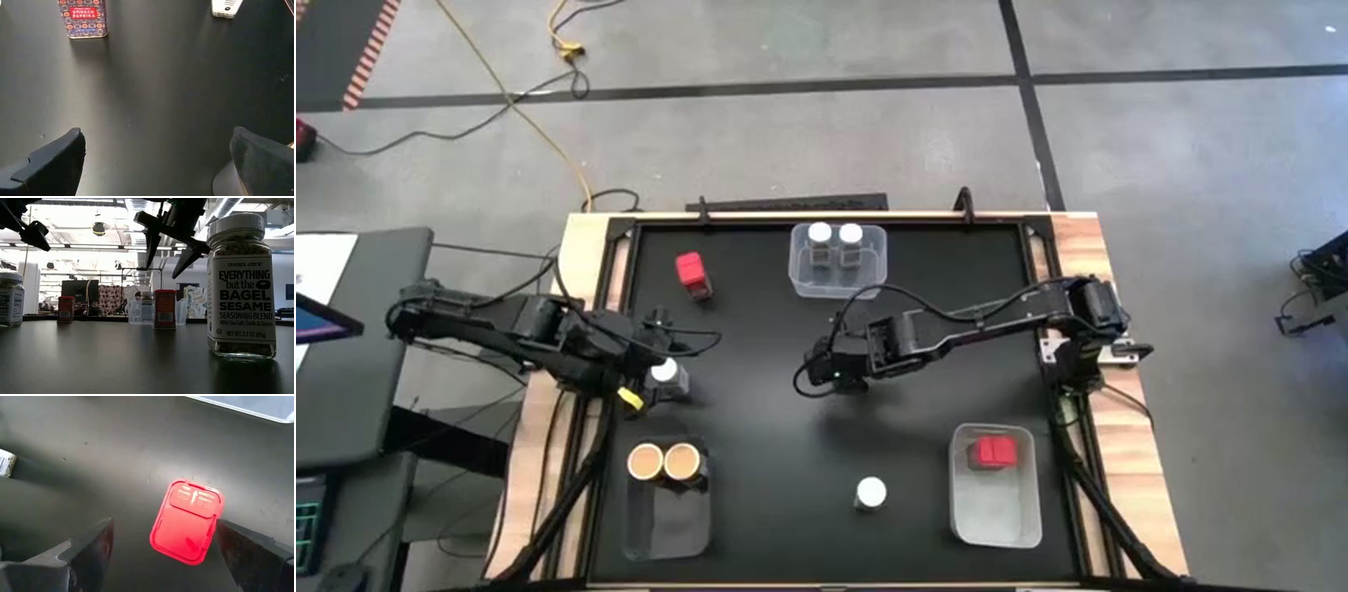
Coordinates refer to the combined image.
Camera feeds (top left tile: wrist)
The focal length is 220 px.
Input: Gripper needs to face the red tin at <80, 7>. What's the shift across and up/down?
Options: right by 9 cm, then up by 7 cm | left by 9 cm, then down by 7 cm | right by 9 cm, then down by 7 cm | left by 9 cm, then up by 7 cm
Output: left by 9 cm, then up by 7 cm
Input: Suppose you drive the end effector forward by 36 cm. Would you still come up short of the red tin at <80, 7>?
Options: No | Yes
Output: No
